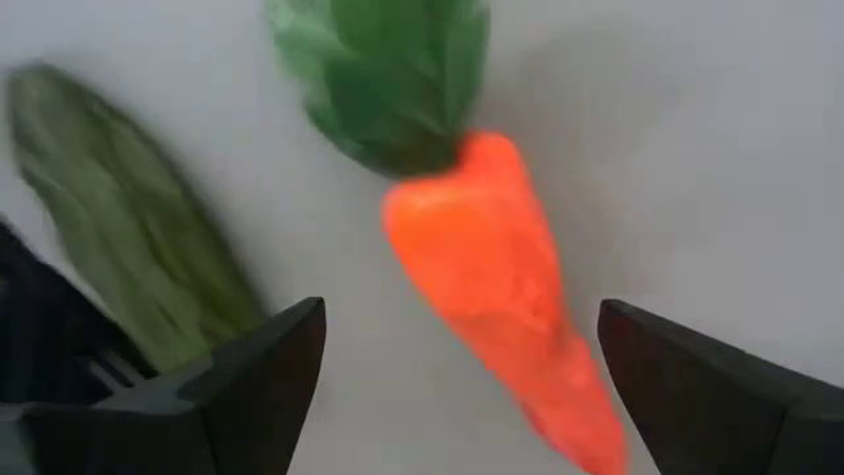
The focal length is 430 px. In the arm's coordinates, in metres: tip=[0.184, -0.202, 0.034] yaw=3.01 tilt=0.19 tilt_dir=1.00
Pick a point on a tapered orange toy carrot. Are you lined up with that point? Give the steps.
Tapered orange toy carrot: pixel (508, 285)
Spot straight below the gripper: (465, 302)
Gap right in the picture ≈ 0.011 m
Gap up in the picture ≈ 0.004 m
Picture right, in the arm's axes = (cos(yaw), sin(yaw)) = (cos(3.01), sin(3.01)) = (-0.991, 0.131)
Picture up, in the arm's axes = (-sin(yaw), cos(yaw)) = (-0.131, -0.991)
Move = gap right × picture right + gap up × picture up = 0.011 × (-0.991, 0.131) + 0.004 × (-0.131, -0.991) = (-0.011, -0.003) m
Target = tip + move = (0.184, -0.202) + (-0.011, -0.003) = (0.173, -0.205) m
Length of the move = √((-0.011)² + (-0.003)²) = 0.011 m
Lined up (within 0.02 m)? 0.011 < 0.02, so yes
